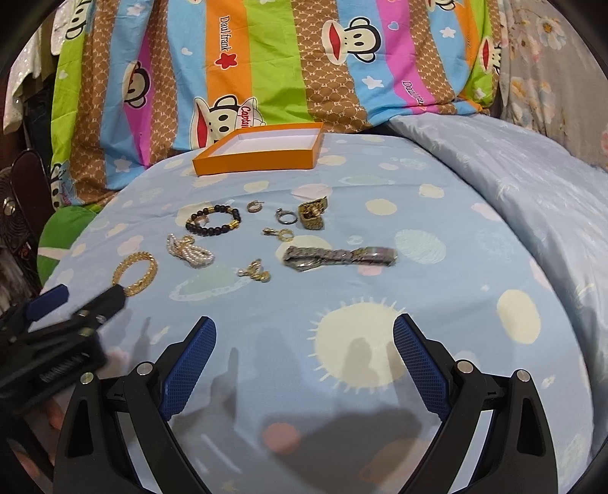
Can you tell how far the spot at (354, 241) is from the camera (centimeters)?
The camera is 20.6 cm from the spot at (354, 241).
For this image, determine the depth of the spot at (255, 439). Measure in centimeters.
Approximately 9.7 cm.
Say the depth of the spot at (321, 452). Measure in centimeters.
Maybe 9.1 cm.
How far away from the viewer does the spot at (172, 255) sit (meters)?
About 0.214 m from the camera.
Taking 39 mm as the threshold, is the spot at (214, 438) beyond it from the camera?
Yes.
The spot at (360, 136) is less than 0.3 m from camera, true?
No.
